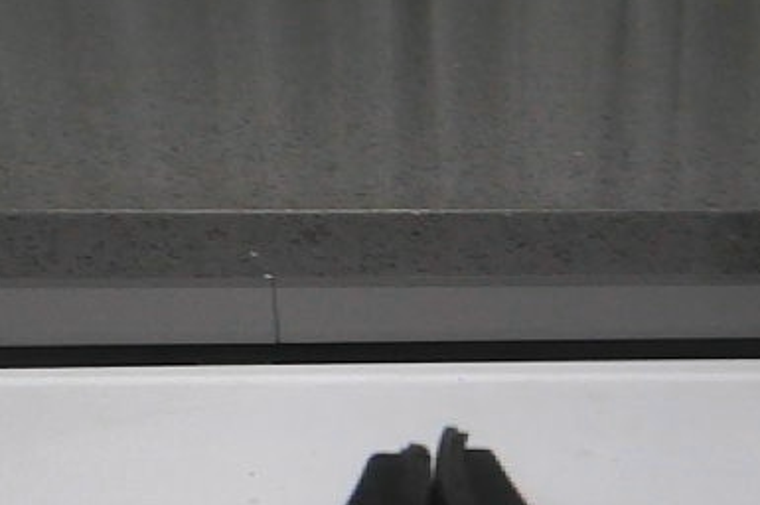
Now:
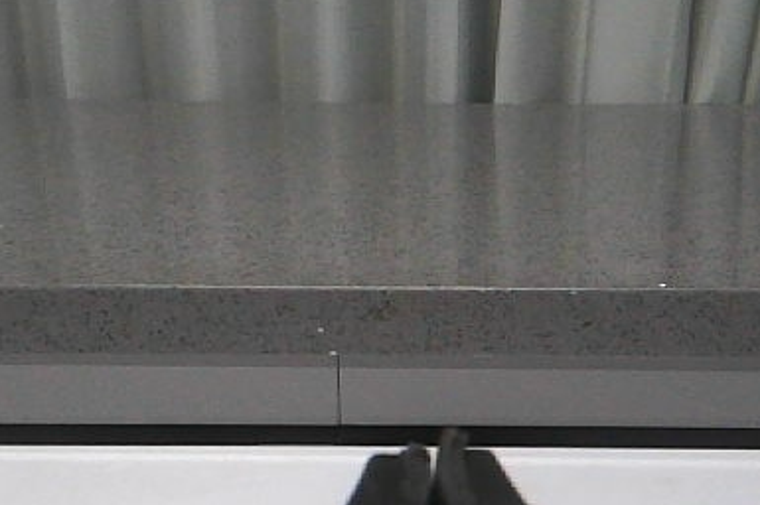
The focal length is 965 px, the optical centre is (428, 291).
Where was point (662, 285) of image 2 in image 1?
[595, 205]
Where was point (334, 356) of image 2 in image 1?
[269, 278]
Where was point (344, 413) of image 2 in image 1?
[281, 332]
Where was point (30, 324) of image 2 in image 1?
out of view
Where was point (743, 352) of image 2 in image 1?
[672, 269]
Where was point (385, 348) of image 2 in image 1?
[321, 270]
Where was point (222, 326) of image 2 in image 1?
[152, 251]
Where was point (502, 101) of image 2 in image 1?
out of view
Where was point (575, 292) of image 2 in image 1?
[510, 215]
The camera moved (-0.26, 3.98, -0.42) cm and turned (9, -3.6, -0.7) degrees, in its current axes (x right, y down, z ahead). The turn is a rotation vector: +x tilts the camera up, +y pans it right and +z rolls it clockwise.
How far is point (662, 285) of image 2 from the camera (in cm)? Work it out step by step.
Same point in image 1: (595, 205)
Lens distortion: small
With the camera's turn undone = (595, 205) rotated by (-9, 3.6, 0.7) degrees = (658, 359)
Parallax in y = 359 − 285 = 74 px
Pixels from centre = 359 − 291 = 68 px
Depth = (focal length × move down − pixels from centre × move ahead) ÷ parallax = (965 × 3.98 − 68 × (-0.42)) ÷ 74 = (3840.7 − (-28.56)) ÷ 74 = 3869.26 ÷ 74 = 52.3 cm
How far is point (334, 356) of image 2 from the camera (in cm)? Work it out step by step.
Same point in image 1: (269, 278)
Lens distortion: small
With the camera's turn undone = (269, 278) rotated by (-9, 3.6, 0.7) degrees = (329, 428)
Parallax in y = 428 − 356 = 72 px
Pixels from centre = 428 − 291 = 137 px
Depth = (focal length × move down − pixels from centre × move ahead) ÷ parallax = (965 × 3.98 − 137 × (-0.42)) ÷ 72 = (3840.7 − (-57.54)) ÷ 72 = 3898.24 ÷ 72 = 54.1 cm
